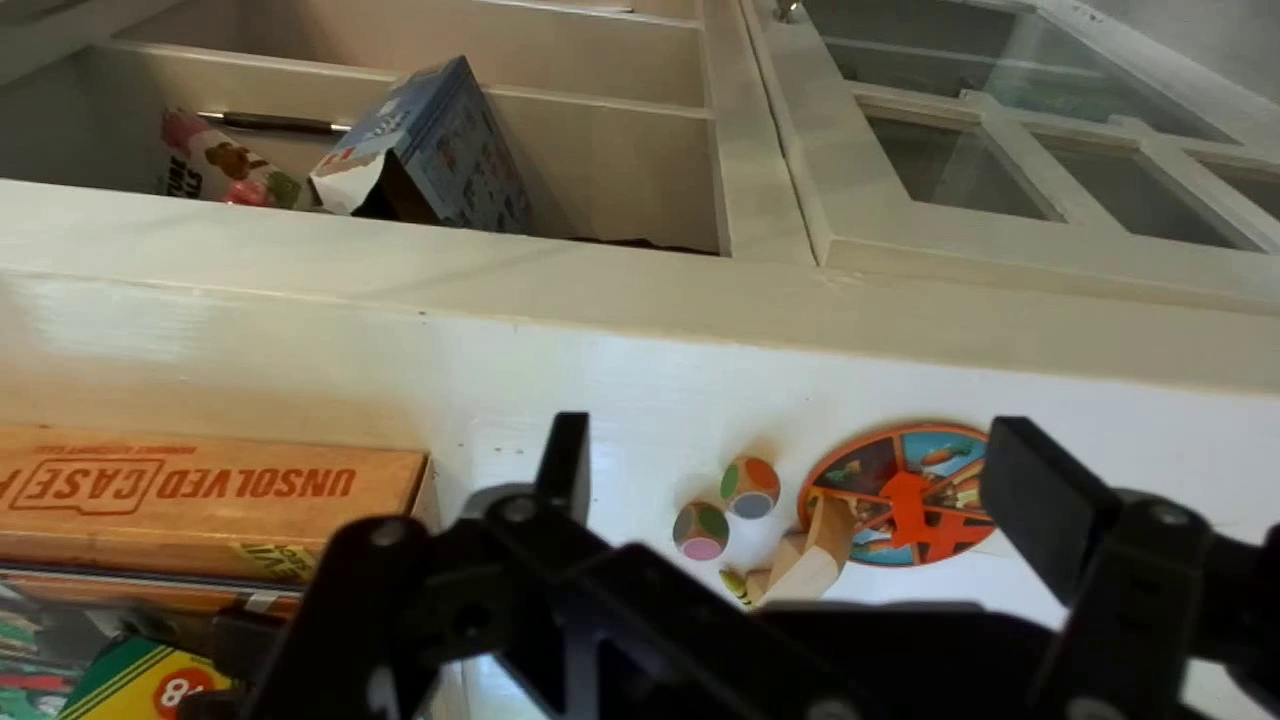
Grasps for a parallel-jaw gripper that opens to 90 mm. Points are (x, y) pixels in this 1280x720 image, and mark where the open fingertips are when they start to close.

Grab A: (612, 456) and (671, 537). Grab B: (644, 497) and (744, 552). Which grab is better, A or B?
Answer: B

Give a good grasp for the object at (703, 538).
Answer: [[663, 506], [737, 538]]

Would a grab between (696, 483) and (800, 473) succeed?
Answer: Yes

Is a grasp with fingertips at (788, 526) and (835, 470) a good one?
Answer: No

